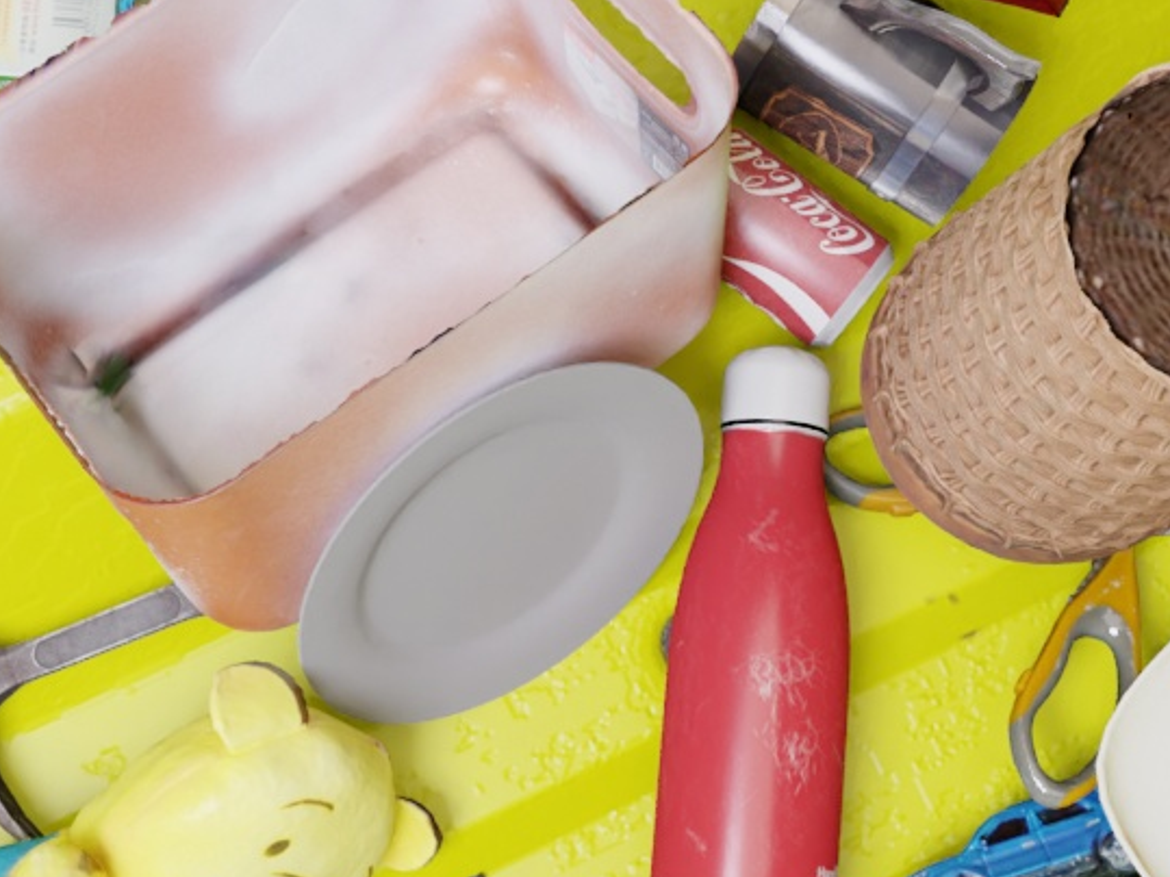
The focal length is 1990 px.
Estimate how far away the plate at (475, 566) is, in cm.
75.4
